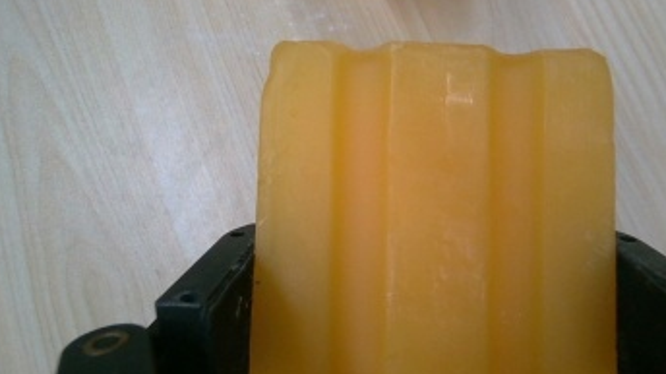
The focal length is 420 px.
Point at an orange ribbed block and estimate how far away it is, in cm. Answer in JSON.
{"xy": [432, 312], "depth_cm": 7.6}
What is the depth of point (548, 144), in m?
0.079
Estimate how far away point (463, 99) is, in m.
0.079
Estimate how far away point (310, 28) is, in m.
0.173
